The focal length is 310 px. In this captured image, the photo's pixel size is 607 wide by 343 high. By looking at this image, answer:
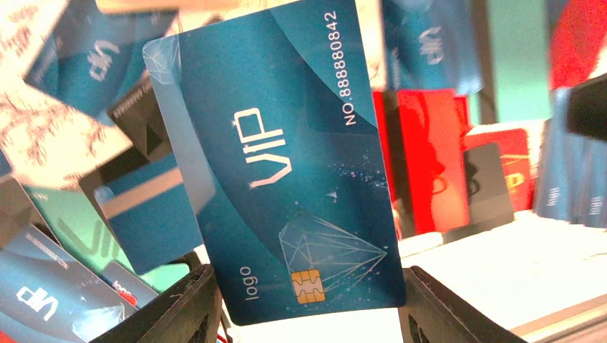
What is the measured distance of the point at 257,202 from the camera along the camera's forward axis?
85mm

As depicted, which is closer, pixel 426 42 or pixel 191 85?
pixel 191 85

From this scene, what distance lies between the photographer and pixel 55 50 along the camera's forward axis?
0.563 ft

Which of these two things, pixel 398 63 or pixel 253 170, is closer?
pixel 253 170

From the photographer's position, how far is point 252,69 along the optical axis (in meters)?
0.076

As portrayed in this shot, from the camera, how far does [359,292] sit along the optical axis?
89 millimetres

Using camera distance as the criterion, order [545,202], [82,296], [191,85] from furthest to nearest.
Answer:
[545,202], [82,296], [191,85]

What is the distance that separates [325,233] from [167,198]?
12.1cm

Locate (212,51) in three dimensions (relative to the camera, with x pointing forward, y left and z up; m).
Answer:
(0.076, 0.023, 0.030)

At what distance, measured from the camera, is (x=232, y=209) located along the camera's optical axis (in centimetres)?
8.6

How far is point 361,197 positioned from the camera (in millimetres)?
82

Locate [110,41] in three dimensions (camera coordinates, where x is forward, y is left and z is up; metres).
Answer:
(0.175, 0.111, 0.073)

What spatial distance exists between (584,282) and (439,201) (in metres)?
0.122

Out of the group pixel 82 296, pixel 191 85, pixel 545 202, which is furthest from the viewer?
pixel 545 202

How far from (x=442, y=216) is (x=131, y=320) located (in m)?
0.180

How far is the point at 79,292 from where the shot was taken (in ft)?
0.557

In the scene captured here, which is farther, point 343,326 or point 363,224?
point 343,326

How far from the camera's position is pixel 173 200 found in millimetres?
175

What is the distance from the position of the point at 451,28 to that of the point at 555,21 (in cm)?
7.1

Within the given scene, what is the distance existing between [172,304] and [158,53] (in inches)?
2.36

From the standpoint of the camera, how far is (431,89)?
0.627 ft

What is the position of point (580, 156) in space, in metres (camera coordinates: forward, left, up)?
(0.201, -0.181, 0.009)

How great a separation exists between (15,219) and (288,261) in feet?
0.571
